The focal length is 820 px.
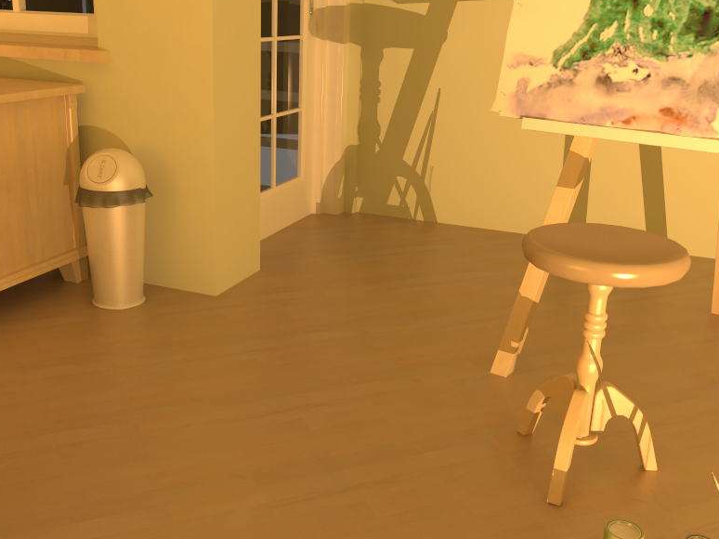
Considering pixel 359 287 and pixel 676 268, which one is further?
pixel 359 287

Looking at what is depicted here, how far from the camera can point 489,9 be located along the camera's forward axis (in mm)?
3692

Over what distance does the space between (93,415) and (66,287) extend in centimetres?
101

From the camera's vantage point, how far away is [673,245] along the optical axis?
1.79 m

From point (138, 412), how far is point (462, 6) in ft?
8.10

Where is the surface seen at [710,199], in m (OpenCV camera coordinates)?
(1.51, -0.30, 3.59)

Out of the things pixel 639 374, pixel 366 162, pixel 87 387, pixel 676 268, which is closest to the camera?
pixel 676 268

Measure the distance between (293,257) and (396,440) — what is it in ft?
4.95

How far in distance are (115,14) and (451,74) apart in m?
1.65

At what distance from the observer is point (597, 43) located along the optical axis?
215cm

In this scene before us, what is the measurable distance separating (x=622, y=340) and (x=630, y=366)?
207mm

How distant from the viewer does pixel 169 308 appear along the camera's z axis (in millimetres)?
2824

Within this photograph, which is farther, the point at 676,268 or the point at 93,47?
the point at 93,47

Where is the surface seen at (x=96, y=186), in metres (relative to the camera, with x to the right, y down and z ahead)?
(-0.85, -0.27, 2.64)

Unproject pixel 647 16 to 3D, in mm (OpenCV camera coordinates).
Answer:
(724, -636, 2081)

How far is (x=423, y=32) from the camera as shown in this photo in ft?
12.5

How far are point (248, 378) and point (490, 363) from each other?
0.73 m

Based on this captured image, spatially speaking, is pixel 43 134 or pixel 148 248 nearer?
pixel 43 134

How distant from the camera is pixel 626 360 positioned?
257cm

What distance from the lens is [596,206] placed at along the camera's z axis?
377 cm

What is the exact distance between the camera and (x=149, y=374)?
2.33m

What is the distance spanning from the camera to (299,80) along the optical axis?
12.5 ft

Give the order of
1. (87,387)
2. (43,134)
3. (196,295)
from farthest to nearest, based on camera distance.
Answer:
(196,295)
(43,134)
(87,387)
